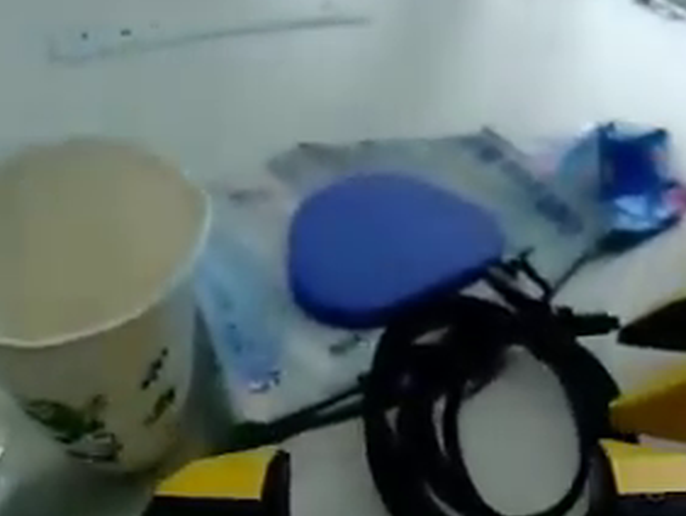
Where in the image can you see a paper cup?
[71,293]

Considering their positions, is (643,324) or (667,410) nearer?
(667,410)

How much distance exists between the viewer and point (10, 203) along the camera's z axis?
113mm

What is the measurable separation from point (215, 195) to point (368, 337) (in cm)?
8.9

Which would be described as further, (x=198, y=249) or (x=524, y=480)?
(x=524, y=480)

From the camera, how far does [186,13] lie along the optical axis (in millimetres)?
400

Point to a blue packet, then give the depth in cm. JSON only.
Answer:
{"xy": [631, 176], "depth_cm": 31.0}

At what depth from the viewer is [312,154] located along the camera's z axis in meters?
0.252

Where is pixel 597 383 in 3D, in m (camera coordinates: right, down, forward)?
(0.097, 0.050, 0.179)

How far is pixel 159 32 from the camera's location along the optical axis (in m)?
0.365

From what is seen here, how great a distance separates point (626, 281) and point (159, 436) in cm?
24.1

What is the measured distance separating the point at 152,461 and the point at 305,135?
0.204m

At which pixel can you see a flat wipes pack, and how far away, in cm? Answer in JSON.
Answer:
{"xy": [242, 317], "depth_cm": 18.3}

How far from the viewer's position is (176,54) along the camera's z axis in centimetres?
34.1

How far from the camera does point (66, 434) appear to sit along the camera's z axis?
4.49 inches

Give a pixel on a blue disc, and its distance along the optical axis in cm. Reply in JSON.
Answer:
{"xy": [388, 244], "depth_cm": 22.3}

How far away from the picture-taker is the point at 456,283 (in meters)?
0.219

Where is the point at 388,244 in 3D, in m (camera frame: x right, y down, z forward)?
(0.020, -0.006, 0.223)

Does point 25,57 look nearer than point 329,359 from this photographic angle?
No

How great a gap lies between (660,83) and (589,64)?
0.421ft

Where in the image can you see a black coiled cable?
(485, 427)

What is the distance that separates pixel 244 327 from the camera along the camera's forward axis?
180 mm
